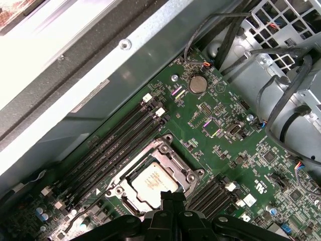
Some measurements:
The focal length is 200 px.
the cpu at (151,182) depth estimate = 22 cm
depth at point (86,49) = 8 cm
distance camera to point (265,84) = 25 cm
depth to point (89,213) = 23 cm
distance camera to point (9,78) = 24 cm
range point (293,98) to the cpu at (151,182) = 21 cm
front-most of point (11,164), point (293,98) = point (11,164)
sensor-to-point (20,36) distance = 24 cm
